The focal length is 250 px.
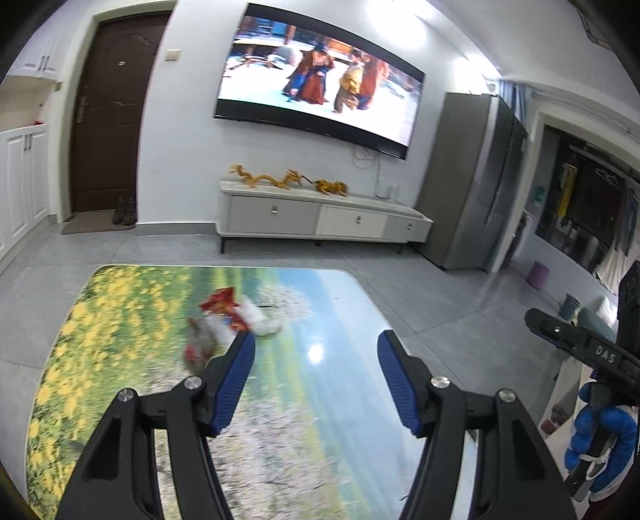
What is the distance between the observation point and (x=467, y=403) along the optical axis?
63 mm

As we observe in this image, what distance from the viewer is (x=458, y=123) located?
1682mm

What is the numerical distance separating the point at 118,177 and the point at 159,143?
0.854 metres

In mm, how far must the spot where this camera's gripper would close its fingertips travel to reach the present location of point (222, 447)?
187

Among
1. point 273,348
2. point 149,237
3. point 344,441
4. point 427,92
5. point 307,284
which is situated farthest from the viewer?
point 427,92

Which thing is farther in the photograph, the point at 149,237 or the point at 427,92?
the point at 427,92

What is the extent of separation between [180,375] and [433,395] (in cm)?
29.3

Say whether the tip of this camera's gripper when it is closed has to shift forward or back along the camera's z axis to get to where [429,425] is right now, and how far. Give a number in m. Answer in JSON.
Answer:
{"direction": "back", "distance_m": 0.070}

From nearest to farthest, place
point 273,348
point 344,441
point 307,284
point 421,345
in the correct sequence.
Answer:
point 344,441
point 273,348
point 307,284
point 421,345

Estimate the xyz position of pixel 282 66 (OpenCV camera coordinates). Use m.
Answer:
(-0.218, -1.280, 1.148)

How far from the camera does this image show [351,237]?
1816 millimetres

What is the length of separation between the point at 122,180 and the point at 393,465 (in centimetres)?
249.1

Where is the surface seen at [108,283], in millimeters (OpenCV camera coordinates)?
(-394, 27, 340)

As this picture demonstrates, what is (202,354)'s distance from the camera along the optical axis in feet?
0.934

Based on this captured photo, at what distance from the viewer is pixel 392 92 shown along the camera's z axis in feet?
4.910

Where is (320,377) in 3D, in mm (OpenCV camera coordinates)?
(5, 145, 308)

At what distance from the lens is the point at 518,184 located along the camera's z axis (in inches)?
75.57

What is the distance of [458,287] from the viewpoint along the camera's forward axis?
1.836 meters

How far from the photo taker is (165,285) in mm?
386

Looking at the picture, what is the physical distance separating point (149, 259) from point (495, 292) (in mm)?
2877

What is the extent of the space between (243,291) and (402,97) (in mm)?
1991

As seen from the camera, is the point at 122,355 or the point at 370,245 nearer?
the point at 122,355

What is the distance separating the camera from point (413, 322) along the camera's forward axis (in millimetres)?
1264

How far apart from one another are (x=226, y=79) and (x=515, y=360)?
2481 mm

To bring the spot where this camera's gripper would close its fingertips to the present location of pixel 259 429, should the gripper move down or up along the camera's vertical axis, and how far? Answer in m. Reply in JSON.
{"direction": "down", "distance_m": 0.140}

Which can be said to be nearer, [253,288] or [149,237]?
[253,288]

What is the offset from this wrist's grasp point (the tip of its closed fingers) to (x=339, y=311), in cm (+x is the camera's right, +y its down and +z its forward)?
(4.3, 4.3, 31.6)
